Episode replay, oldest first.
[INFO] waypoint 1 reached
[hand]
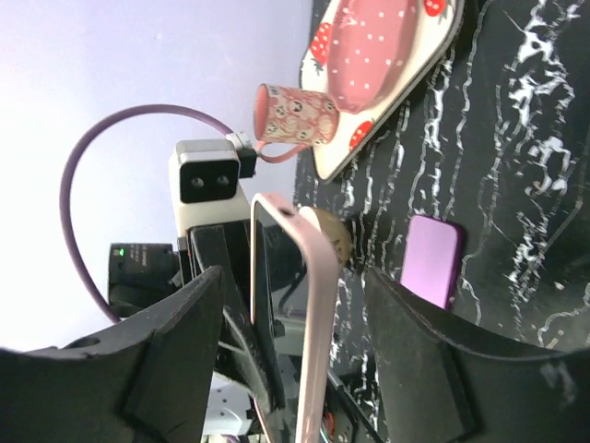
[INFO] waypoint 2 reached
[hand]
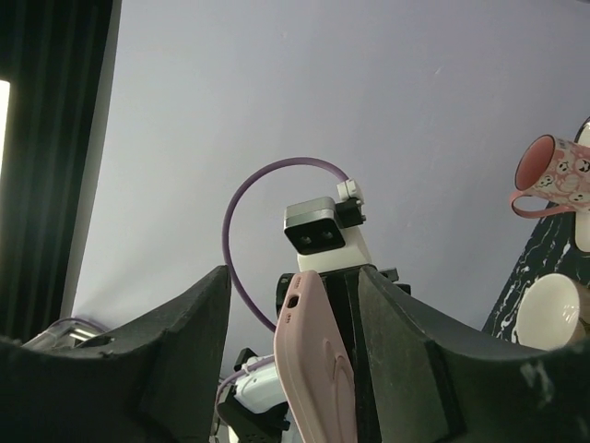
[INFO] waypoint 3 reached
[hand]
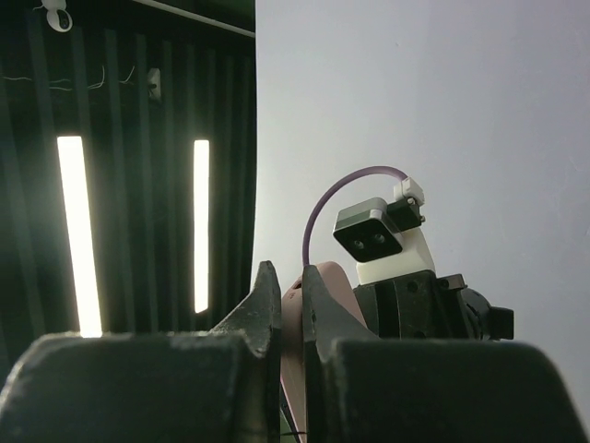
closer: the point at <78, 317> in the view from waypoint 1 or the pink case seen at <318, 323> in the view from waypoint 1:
pink case seen at <318, 323> in the view from waypoint 1
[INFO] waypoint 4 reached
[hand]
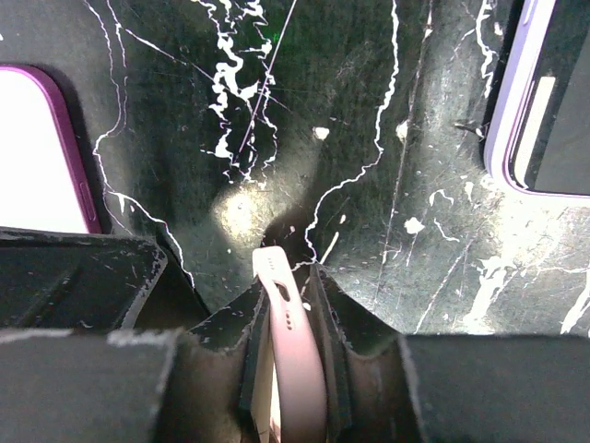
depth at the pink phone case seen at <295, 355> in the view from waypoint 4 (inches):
4
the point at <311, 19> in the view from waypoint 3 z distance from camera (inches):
30
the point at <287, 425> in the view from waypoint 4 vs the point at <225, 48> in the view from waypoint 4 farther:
point at <225, 48> in the view from waypoint 4
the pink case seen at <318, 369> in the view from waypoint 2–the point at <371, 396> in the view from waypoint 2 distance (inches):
3
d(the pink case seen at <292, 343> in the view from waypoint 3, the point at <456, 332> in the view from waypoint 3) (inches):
6
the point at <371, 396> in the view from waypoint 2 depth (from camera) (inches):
9
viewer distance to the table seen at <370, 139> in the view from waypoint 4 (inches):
5
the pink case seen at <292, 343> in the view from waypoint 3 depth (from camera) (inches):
4
